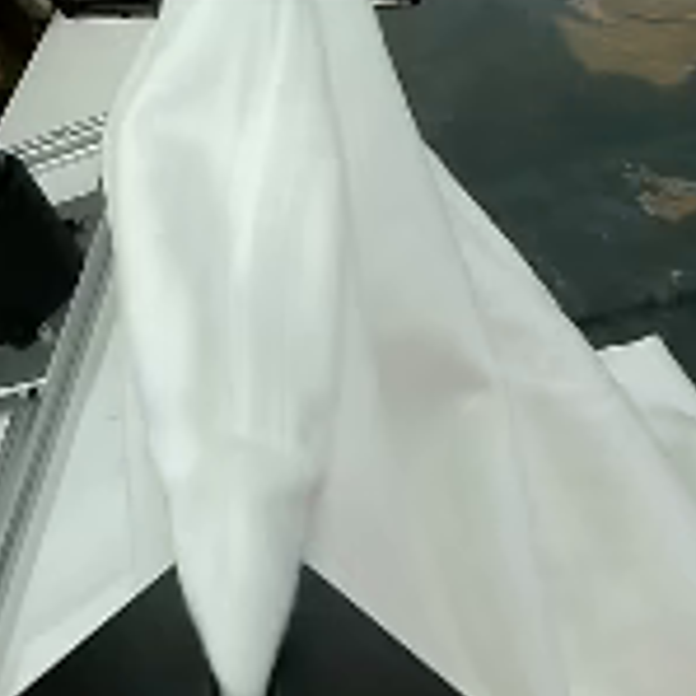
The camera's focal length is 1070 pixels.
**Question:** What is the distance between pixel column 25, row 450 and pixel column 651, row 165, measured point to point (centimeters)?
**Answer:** 35.9 centimeters

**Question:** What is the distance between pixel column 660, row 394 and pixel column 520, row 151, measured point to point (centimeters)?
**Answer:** 22.4 centimeters

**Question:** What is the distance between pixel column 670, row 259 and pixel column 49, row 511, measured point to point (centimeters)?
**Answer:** 32.6 centimeters

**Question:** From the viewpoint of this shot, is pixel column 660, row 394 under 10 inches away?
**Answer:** no

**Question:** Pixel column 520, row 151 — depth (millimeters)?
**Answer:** 616 millimeters

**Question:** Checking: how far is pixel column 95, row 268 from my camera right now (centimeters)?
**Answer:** 68.2 centimeters

